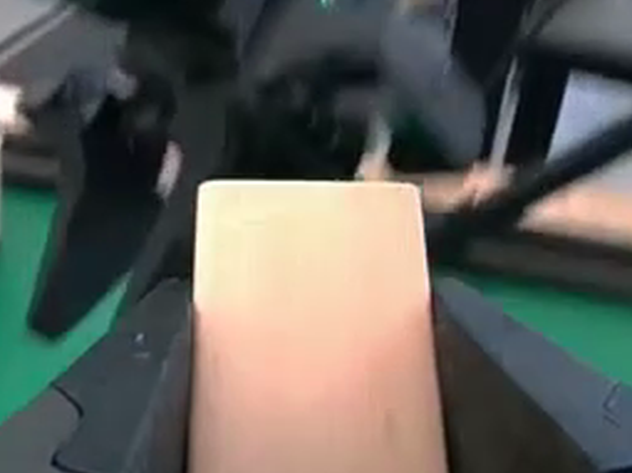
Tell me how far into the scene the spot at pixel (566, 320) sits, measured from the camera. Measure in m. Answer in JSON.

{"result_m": 0.572}

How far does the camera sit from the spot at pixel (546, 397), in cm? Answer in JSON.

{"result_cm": 7.5}

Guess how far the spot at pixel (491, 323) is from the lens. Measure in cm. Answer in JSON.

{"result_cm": 9.3}

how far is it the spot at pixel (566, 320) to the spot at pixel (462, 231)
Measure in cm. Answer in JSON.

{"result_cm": 9.4}

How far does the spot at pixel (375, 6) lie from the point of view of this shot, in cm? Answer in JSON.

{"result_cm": 19.7}

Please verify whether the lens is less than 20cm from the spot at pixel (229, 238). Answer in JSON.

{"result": true}

